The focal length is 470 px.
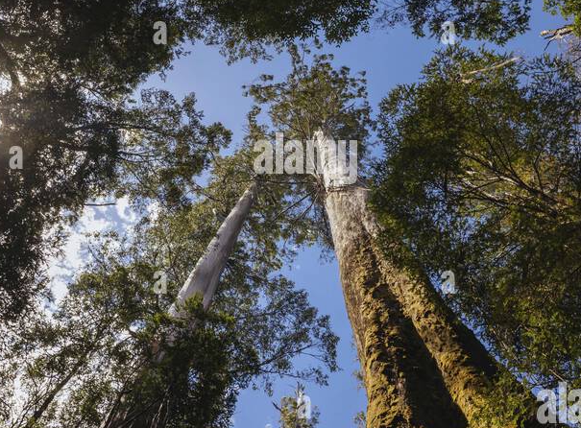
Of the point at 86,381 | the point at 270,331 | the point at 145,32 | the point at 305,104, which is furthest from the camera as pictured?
the point at 305,104

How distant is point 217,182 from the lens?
1336cm

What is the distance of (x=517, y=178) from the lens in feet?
14.2

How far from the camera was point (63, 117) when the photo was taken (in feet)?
21.7

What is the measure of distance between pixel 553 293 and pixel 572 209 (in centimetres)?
75

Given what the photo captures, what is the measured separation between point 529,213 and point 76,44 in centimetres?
648

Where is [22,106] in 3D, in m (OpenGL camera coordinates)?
(-3.62, 1.47, -6.49)

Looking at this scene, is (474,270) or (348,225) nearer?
(474,270)

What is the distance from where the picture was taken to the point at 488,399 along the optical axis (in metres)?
4.09

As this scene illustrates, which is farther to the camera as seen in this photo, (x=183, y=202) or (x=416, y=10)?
(x=183, y=202)

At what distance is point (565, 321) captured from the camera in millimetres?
3676

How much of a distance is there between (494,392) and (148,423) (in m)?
3.65

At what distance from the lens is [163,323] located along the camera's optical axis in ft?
17.7

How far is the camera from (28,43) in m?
7.18

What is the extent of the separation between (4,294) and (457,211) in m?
5.50

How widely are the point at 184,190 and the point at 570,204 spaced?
5759mm

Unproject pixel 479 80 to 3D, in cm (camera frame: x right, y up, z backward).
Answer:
(197, 139, -478)

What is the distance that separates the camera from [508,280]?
431 centimetres

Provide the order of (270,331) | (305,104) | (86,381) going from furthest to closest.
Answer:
(305,104) → (270,331) → (86,381)

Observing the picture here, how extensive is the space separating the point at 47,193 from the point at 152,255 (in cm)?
278

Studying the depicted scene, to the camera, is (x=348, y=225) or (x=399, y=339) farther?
(x=348, y=225)

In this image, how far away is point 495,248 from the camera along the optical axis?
181 inches

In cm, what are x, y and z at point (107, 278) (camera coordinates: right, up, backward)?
(-233, -82, -614)
